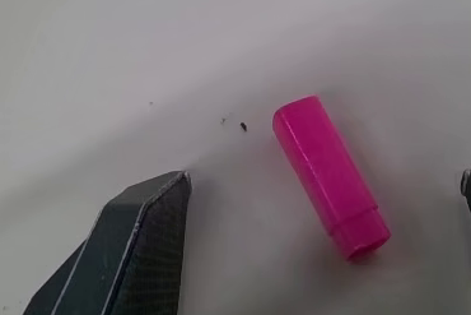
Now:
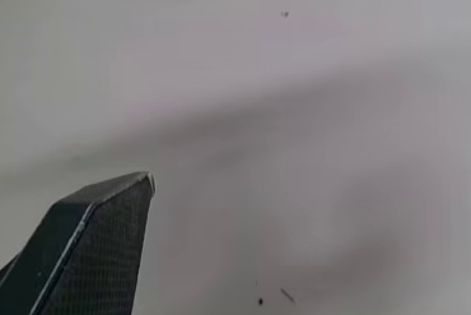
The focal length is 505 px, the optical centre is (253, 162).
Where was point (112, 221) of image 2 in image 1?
on the gripper
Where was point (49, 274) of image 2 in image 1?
on the gripper
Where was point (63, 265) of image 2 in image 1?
on the gripper
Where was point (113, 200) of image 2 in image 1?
on the gripper
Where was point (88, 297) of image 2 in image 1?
on the gripper
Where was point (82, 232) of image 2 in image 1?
on the gripper
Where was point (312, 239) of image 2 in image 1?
out of view
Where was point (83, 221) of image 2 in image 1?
on the gripper
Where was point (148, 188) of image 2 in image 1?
on the gripper
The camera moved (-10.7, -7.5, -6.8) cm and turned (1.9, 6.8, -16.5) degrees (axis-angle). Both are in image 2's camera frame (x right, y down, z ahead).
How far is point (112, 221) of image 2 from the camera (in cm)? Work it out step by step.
Match in image 1: it moves with the camera, so can't triangulate
Depth by eye ≈ 8.0 cm
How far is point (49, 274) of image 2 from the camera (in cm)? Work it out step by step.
Match in image 1: it moves with the camera, so can't triangulate
Depth by eye ≈ 6.2 cm
